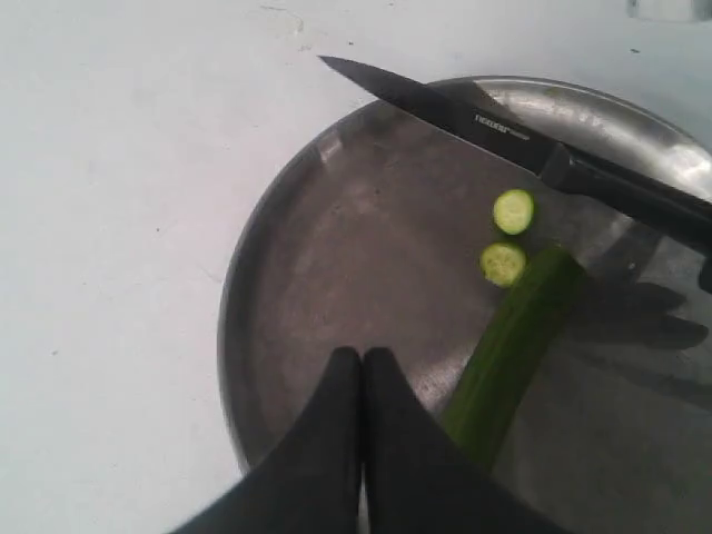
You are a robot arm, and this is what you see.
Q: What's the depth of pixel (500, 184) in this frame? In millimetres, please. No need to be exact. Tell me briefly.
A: In camera coordinates, pixel (500, 184) has a depth of 283 mm.
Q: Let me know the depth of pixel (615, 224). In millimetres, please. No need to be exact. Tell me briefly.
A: Pixel (615, 224) sits 270 mm from the camera.
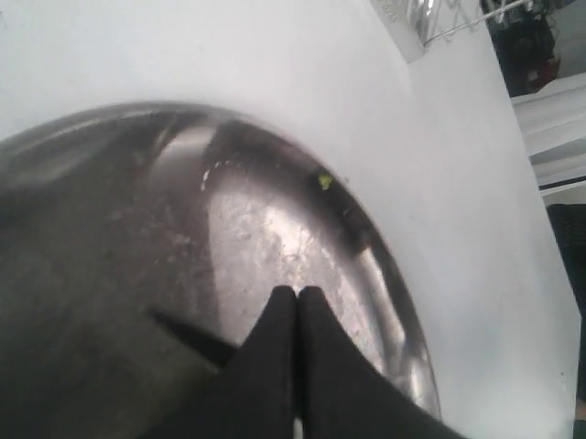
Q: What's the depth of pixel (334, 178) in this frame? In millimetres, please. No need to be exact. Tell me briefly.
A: In camera coordinates, pixel (334, 178) has a depth of 226 mm.
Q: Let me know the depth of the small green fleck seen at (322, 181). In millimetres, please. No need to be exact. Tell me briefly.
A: The small green fleck seen at (322, 181) sits 221 mm from the camera.
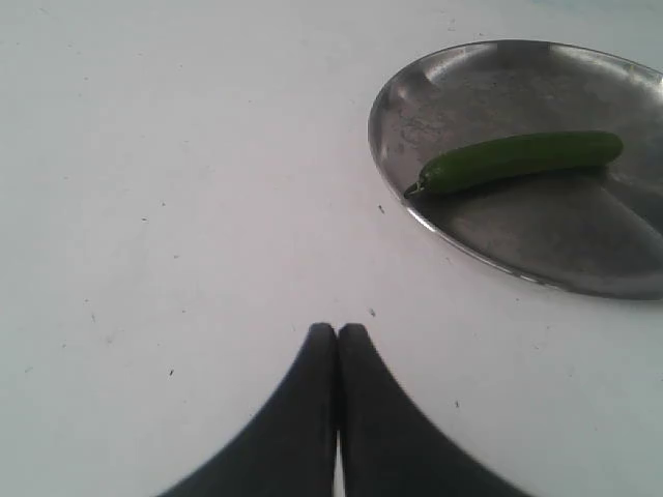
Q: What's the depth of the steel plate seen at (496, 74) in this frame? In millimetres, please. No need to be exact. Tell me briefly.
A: In camera coordinates, the steel plate seen at (496, 74) has a depth of 366 mm.
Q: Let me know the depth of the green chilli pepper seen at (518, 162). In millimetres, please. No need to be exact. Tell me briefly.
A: The green chilli pepper seen at (518, 162) sits 270 mm from the camera.
